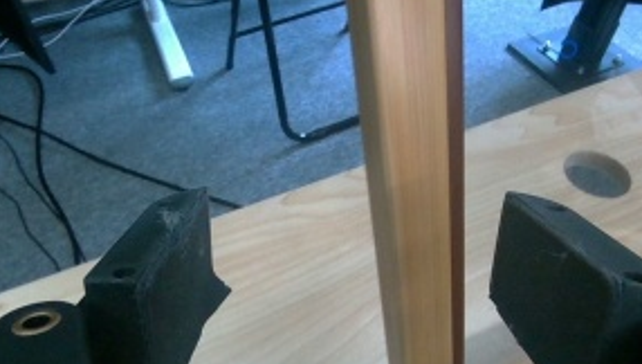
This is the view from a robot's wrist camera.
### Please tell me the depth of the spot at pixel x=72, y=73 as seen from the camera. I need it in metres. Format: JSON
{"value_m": 1.44}

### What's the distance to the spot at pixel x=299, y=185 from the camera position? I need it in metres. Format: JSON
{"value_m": 1.15}

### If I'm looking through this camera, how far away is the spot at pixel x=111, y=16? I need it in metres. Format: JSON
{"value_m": 1.63}

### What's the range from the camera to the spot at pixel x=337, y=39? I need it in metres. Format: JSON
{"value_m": 1.54}

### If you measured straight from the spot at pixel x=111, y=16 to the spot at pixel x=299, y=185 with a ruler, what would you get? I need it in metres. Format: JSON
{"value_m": 0.98}

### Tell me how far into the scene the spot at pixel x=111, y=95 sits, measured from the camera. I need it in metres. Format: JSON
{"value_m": 1.37}

